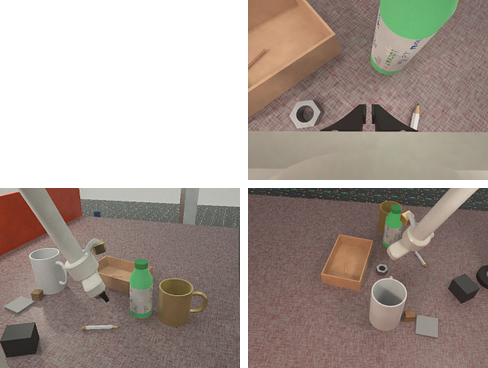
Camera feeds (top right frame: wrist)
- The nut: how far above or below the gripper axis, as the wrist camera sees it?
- Down: 0.5 inches
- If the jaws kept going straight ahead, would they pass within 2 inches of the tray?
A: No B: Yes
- A: No
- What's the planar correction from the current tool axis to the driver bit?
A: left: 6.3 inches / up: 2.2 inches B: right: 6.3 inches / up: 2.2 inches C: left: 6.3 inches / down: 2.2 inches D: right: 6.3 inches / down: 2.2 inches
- A: left: 6.3 inches / up: 2.2 inches
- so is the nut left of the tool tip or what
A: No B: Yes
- B: Yes
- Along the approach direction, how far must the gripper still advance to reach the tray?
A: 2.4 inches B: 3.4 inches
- A: 2.4 inches
